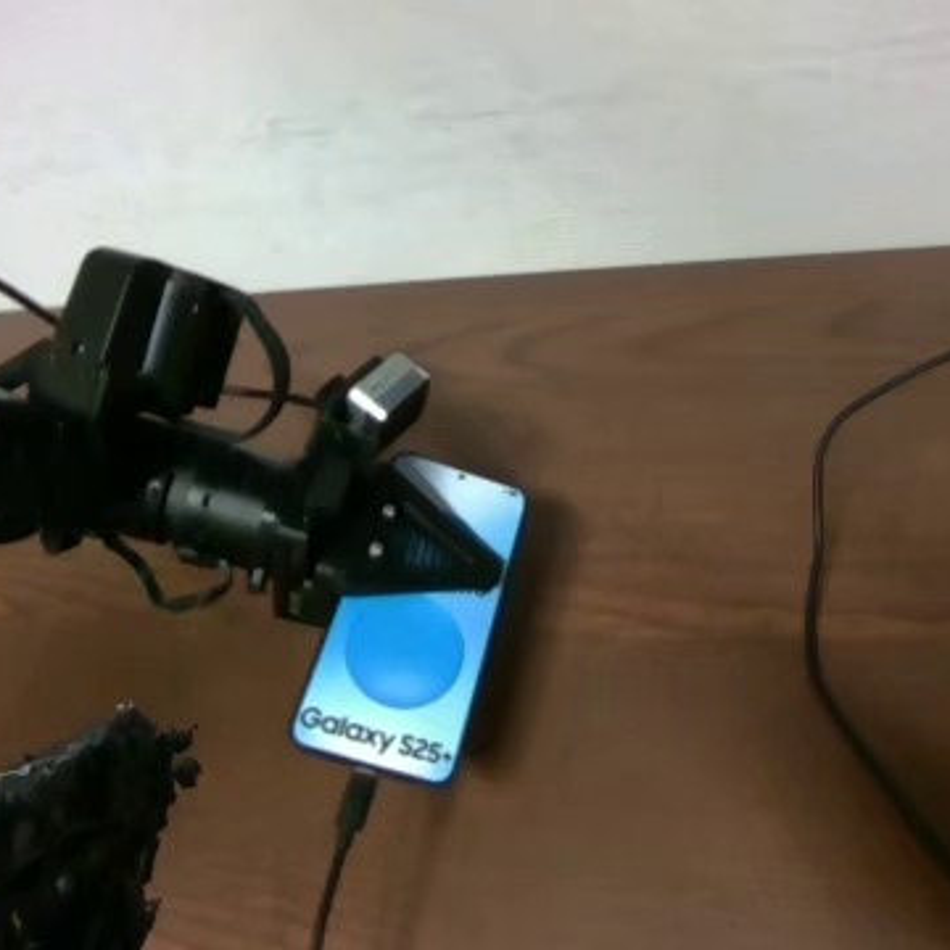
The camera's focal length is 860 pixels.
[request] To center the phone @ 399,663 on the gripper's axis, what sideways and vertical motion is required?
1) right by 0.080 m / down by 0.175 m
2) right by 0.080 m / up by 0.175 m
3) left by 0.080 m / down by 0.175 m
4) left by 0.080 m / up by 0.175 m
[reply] 3)
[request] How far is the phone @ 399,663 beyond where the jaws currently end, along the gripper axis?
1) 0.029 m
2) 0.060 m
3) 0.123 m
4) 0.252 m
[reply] 4)
